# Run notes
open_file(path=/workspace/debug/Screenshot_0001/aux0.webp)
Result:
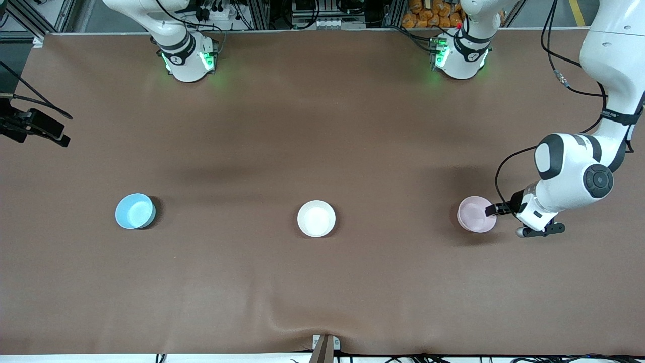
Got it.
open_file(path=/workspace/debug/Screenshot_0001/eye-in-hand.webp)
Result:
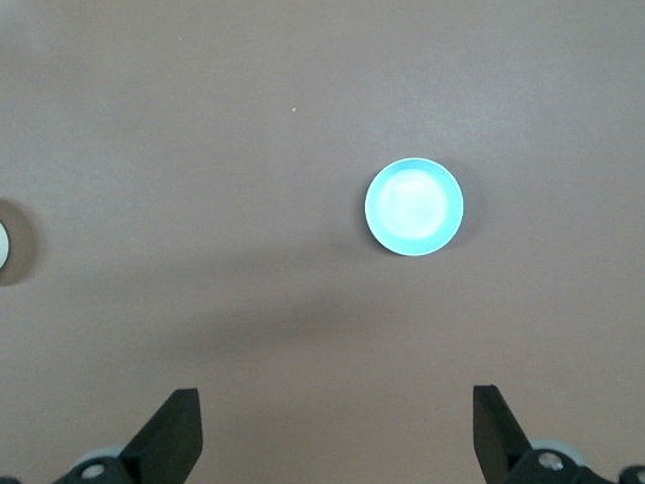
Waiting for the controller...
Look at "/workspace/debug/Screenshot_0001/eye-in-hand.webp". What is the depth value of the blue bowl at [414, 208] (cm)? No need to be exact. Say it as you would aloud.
fifty-nine centimetres
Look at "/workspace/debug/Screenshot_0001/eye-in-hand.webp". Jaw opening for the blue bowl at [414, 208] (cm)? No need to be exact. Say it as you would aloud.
twelve centimetres
